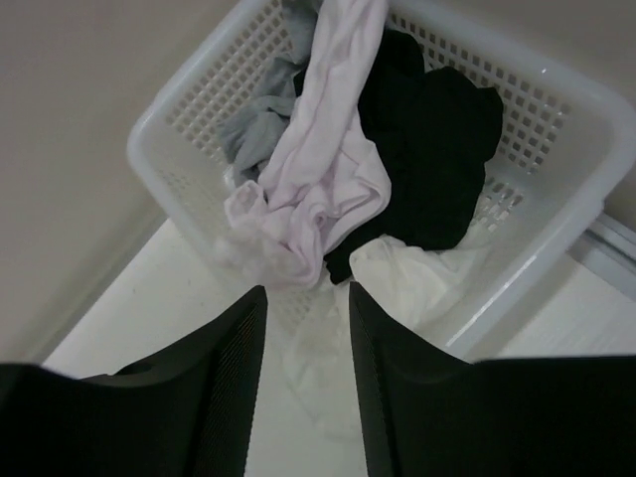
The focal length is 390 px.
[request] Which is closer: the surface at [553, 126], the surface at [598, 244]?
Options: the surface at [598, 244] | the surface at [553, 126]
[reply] the surface at [553, 126]
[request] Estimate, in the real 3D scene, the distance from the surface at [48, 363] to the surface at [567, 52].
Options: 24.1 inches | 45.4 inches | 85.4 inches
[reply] 24.1 inches
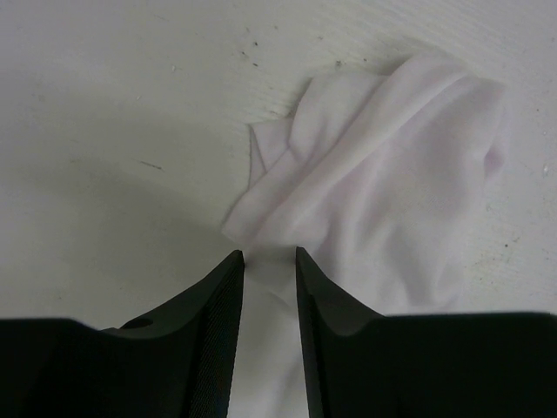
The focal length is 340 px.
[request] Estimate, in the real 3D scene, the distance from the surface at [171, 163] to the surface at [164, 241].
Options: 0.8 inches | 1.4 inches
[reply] 1.4 inches
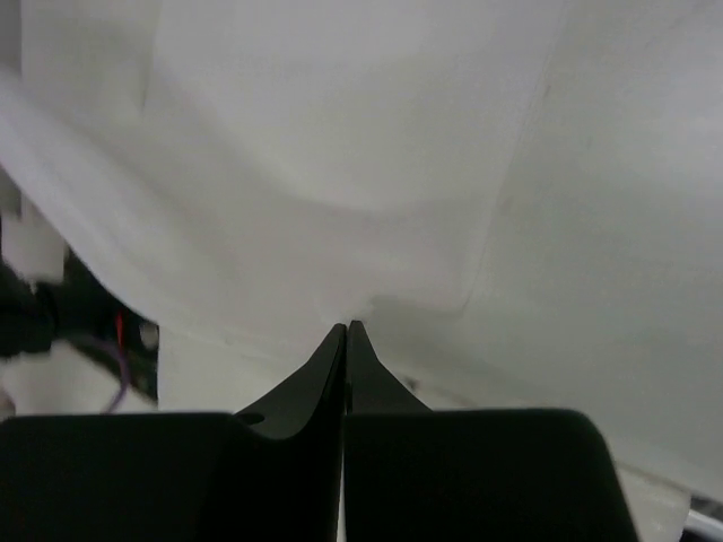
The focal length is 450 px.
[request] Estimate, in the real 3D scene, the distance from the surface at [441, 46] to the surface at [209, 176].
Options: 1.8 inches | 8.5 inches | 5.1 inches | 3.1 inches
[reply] 8.5 inches
